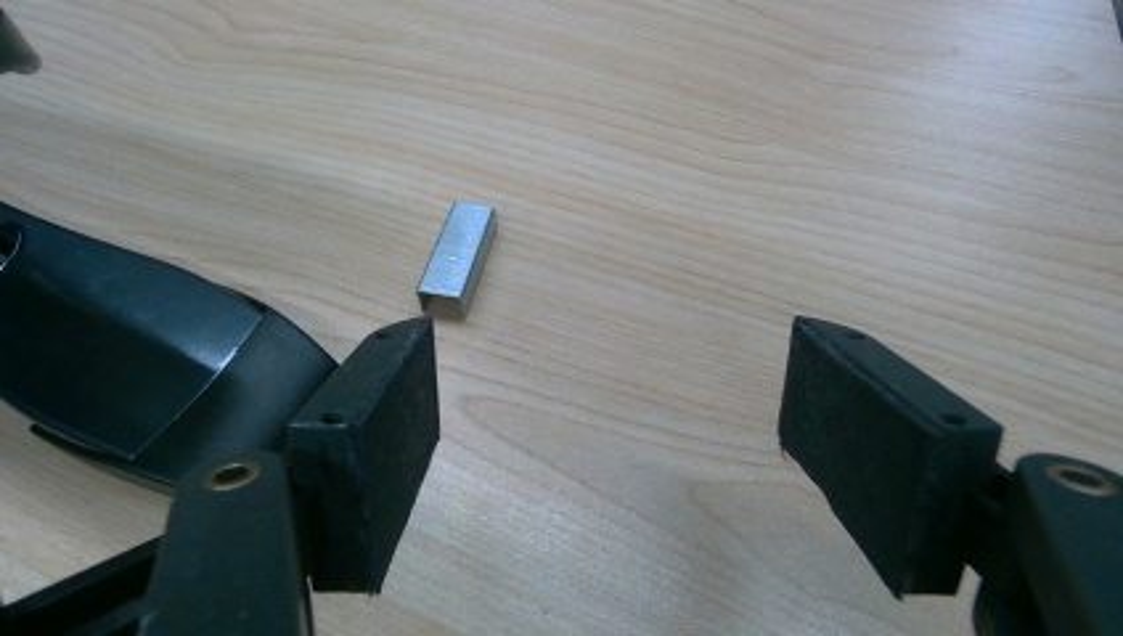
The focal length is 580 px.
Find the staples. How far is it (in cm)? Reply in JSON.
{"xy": [459, 261], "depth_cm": 16.0}
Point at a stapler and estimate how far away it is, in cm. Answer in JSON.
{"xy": [117, 359], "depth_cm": 13.6}
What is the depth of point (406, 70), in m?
0.229
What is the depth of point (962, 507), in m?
0.066
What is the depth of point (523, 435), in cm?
14.1
